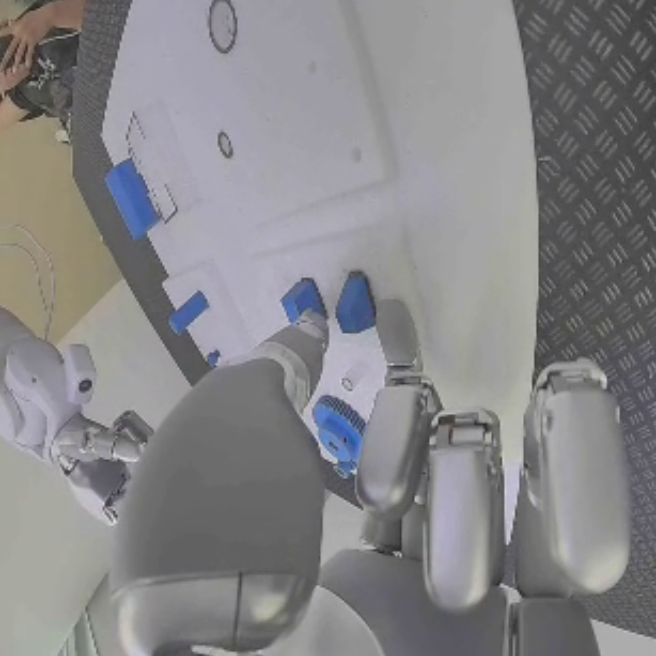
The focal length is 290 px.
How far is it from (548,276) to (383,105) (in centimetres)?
7.8

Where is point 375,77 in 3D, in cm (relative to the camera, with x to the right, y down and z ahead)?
(1.4, -7.0, 8.9)

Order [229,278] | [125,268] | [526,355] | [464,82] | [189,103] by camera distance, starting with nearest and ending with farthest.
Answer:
[464,82] < [526,355] < [189,103] < [229,278] < [125,268]

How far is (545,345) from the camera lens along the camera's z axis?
0.102 metres

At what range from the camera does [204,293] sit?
0.257m

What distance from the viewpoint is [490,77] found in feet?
0.227

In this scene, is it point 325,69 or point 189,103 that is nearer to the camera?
point 325,69

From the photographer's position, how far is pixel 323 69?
9.6cm

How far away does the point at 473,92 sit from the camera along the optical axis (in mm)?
74

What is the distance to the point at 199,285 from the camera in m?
0.255

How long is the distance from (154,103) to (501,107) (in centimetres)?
20.8

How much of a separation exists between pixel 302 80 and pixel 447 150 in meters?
0.060

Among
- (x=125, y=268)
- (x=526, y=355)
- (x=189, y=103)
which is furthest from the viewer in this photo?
(x=125, y=268)

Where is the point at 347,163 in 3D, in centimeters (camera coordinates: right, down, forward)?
(0.7, -5.3, 11.1)

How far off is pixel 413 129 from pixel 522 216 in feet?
0.144

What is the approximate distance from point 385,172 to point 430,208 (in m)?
0.020

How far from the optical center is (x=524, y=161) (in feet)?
0.246

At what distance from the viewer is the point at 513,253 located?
0.297ft

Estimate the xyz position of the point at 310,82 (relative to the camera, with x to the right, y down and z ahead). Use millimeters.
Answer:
(-8, -77, 102)

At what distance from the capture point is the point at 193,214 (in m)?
0.219

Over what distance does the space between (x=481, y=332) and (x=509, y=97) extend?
0.074 metres

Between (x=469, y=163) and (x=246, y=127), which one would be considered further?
(x=246, y=127)
